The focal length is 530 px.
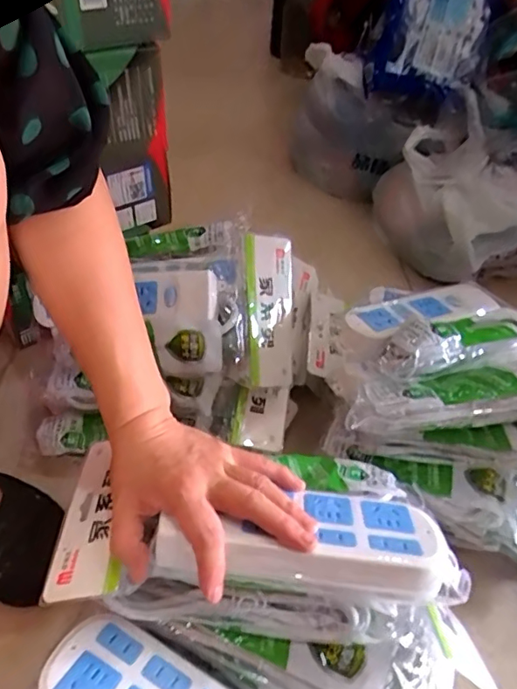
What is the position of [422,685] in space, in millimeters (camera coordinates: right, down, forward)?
(116, 243, 384)

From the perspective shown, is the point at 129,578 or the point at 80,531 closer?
the point at 129,578

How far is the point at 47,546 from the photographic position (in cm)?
50.2

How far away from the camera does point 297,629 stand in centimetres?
36.1

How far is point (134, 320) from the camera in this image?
405 mm

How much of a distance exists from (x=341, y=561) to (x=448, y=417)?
16.9 centimetres

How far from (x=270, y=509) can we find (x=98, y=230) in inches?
9.10

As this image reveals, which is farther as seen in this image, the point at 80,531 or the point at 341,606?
the point at 80,531

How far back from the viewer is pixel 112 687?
355 mm

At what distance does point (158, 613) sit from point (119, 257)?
0.849 ft

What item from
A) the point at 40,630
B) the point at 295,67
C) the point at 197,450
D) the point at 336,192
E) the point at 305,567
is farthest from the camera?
the point at 295,67

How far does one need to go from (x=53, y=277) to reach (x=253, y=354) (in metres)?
0.22

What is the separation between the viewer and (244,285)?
543 mm

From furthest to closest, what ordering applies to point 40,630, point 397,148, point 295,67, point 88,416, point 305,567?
1. point 295,67
2. point 397,148
3. point 88,416
4. point 40,630
5. point 305,567

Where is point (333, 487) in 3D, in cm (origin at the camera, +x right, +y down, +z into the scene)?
(5.7, 11.1, 41.3)

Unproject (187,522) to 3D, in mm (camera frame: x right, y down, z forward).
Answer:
(-45, 113, 336)

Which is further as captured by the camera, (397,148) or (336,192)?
(336,192)

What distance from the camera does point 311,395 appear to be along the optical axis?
0.69m

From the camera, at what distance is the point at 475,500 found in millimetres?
467

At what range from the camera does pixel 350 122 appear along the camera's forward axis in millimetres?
951

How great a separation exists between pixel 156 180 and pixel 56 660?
1.829 ft

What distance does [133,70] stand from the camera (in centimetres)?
58.0

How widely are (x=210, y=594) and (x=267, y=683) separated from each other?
95mm
